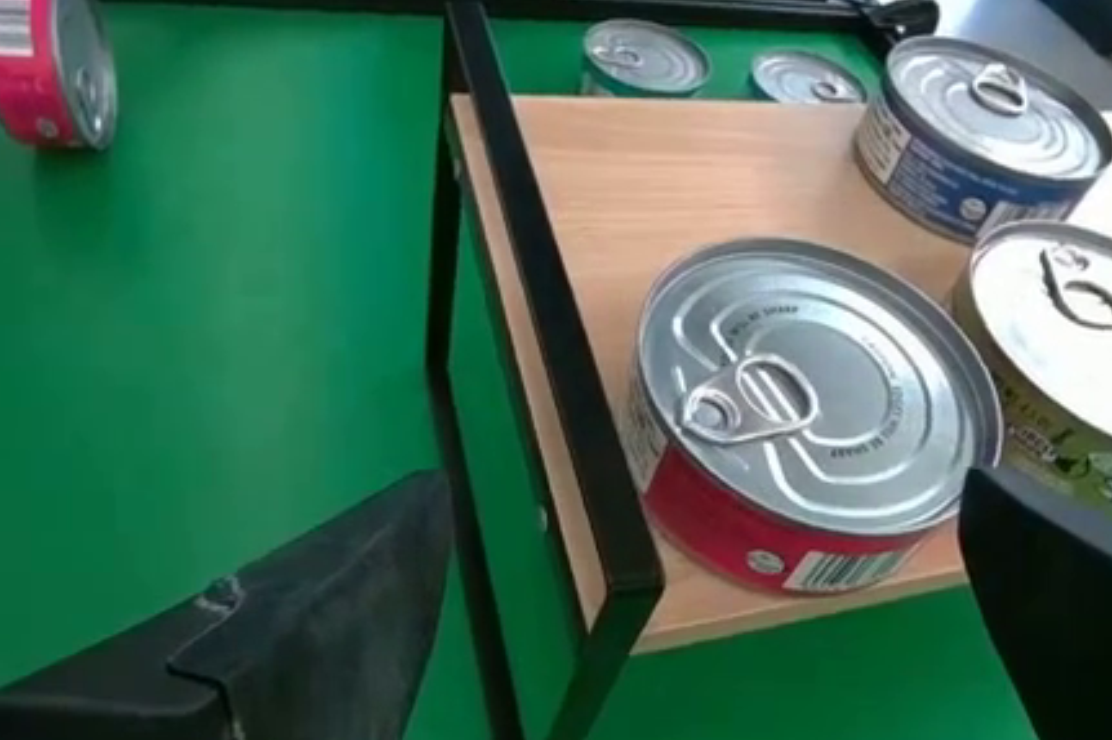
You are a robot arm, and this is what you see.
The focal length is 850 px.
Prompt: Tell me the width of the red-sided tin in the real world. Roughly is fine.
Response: 8 cm

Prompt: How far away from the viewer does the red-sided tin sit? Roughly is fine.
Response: 18 cm

